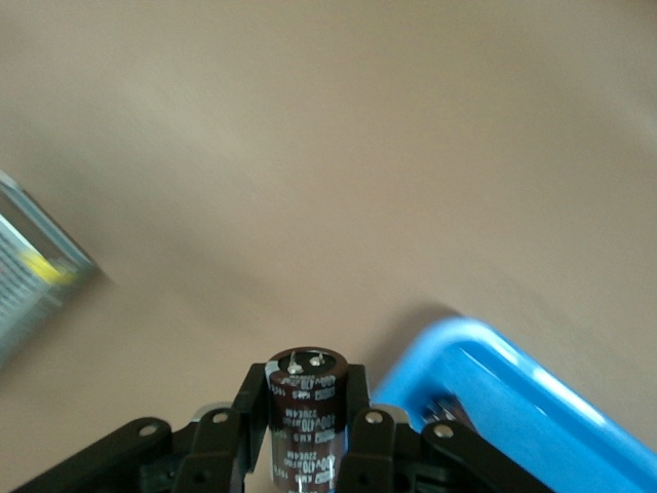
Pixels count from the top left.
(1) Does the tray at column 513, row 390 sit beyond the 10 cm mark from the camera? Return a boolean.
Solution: True
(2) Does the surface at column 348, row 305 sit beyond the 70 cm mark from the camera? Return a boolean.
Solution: False
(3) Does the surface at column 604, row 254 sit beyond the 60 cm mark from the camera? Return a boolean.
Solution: False
